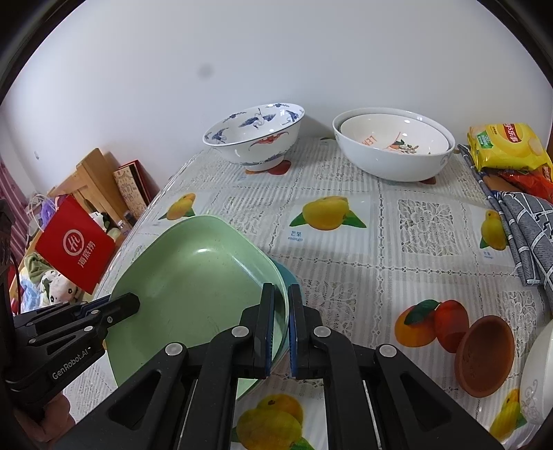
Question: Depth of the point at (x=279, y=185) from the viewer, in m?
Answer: 0.313

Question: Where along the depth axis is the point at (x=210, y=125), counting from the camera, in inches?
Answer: 17.6

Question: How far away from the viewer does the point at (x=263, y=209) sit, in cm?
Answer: 28.4

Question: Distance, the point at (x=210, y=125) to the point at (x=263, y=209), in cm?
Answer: 32.1

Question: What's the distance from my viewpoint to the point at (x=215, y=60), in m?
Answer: 0.320

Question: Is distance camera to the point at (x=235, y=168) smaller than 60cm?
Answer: yes

